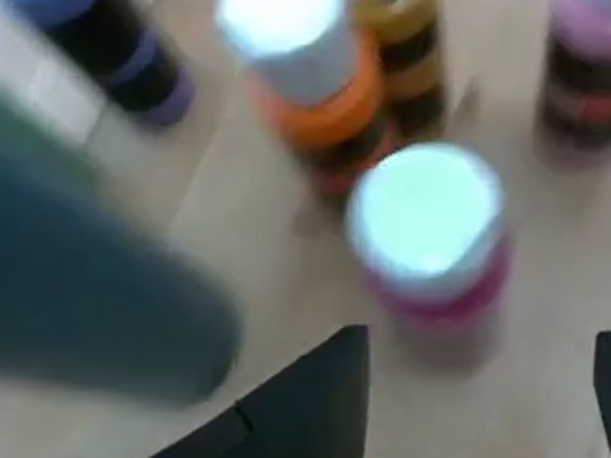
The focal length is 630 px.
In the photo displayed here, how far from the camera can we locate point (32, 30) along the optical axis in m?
0.21

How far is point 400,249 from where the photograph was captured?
0.11 m

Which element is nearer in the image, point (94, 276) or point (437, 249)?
point (437, 249)

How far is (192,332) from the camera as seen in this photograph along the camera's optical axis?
0.626ft

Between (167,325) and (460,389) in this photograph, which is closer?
(167,325)

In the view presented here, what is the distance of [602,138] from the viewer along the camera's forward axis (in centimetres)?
19.1

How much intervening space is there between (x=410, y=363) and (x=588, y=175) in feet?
0.30

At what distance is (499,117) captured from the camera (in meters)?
0.23

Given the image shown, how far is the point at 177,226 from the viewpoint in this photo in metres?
0.24

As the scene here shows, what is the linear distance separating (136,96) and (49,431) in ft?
0.39

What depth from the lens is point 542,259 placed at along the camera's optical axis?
0.20 metres

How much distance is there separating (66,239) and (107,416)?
0.11 m

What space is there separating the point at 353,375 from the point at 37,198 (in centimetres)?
7.4

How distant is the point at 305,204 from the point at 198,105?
6.4 cm

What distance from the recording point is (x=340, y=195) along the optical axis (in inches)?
7.77

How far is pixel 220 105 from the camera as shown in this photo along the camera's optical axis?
0.26 meters

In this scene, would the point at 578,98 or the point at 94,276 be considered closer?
the point at 94,276

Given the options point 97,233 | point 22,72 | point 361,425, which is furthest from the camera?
point 22,72

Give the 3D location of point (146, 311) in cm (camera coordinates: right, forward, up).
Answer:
(-3.8, 16.6, -2.1)

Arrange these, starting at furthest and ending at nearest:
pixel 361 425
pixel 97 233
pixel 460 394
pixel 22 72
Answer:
pixel 22 72, pixel 460 394, pixel 97 233, pixel 361 425

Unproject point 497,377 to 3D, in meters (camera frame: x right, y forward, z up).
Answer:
(0.062, 0.194, -0.048)

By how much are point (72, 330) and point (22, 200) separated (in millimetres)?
33

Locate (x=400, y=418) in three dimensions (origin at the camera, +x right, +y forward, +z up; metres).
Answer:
(0.031, 0.198, -0.061)
